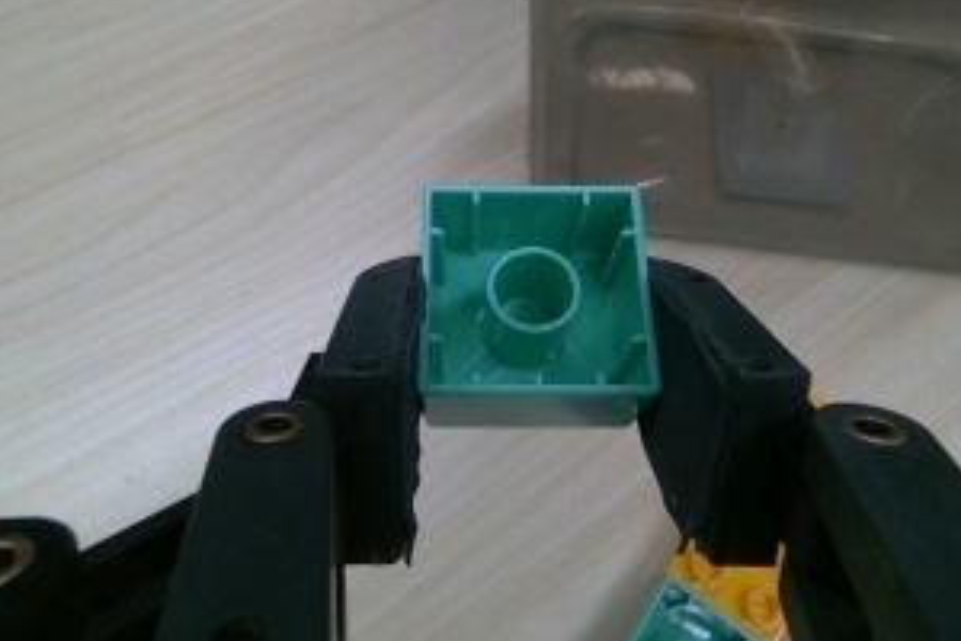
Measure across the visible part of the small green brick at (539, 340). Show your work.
Real size ≈ 3.5 cm
Edges: (539, 187), (539, 424)
Size in the image = 424 - 187 = 237 px
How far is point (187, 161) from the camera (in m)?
0.28
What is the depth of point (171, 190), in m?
0.27
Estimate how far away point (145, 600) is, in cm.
6.3
